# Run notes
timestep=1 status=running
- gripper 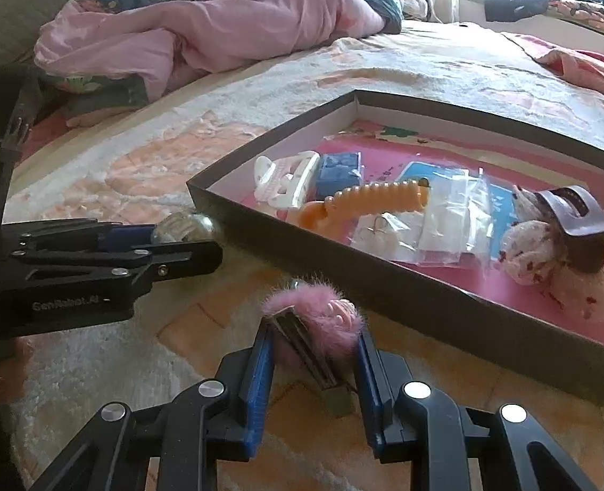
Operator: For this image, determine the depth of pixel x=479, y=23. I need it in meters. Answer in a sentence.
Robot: The camera is separated from pixel x=479, y=23 by 1.850 metres.
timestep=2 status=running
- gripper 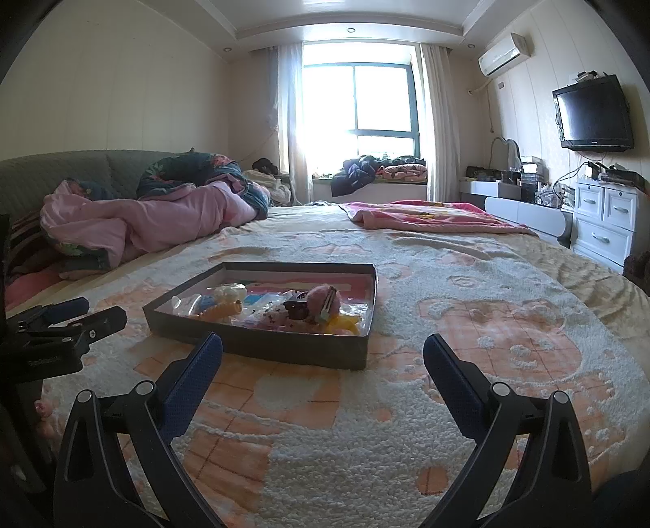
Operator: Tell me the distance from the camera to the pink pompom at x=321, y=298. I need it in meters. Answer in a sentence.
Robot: The pink pompom at x=321, y=298 lies at roughly 0.271 metres from the camera.
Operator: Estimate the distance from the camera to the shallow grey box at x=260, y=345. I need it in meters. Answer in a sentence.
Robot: The estimated depth of the shallow grey box at x=260, y=345 from the camera is 0.241 metres.
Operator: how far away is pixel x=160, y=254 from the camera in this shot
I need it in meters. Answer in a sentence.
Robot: Seen from the camera, pixel x=160, y=254 lies at a depth of 0.727 metres.
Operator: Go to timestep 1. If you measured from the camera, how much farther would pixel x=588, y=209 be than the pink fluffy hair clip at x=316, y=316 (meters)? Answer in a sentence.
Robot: How much farther pixel x=588, y=209 is than the pink fluffy hair clip at x=316, y=316 from the camera: 0.025 metres.
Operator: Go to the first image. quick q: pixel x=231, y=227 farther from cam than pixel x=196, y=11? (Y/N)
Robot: N
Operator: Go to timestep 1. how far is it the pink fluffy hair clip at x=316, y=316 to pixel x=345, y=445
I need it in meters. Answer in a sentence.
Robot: The estimated distance from pixel x=345, y=445 to the pink fluffy hair clip at x=316, y=316 is 0.056 metres.
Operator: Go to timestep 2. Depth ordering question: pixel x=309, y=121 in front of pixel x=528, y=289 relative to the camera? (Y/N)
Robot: N
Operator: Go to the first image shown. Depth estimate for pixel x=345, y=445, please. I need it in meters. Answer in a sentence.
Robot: Pixel x=345, y=445 is at a depth of 0.109 metres.
